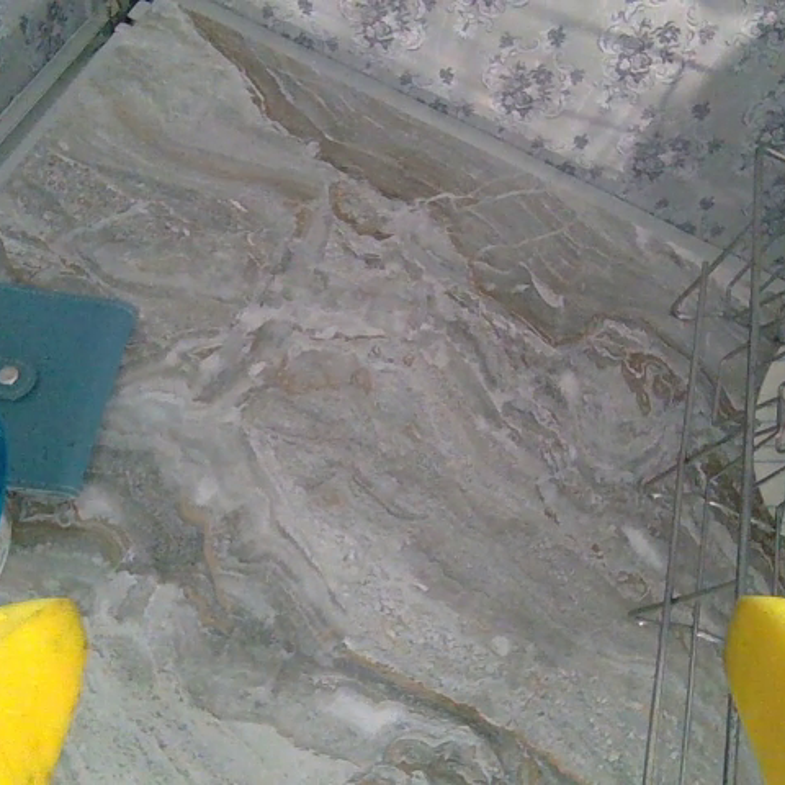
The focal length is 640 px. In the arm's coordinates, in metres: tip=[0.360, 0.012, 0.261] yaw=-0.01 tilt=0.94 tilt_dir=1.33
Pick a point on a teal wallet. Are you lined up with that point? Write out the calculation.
Teal wallet: pixel (33, 350)
Spot straight below the gripper: (254, 684)
Gap right in the picture ~ -0.125 m
Gap up in the picture ~ 0.151 m
Picture right, in the arm's axes = (cos(yaw), sin(yaw)) = (cos(-0.01), sin(-0.01)) = (1.000, -0.010)
Picture up, in the arm's axes = (-sin(yaw), cos(yaw)) = (0.010, 1.000)
Move = gap right * picture right + gap up * picture up = -0.125 * (1.000, -0.010) + 0.151 * (0.010, 1.000) = (-0.123, 0.152) m
Goal = tip + move = (0.360, 0.012) + (-0.123, 0.152) = (0.237, 0.164) m
Length of the move = sqrt((-0.123)**2 + 0.152**2) = 0.196 m
Lined up (within 0.02 m)? 0.196 >= 0.02, so no
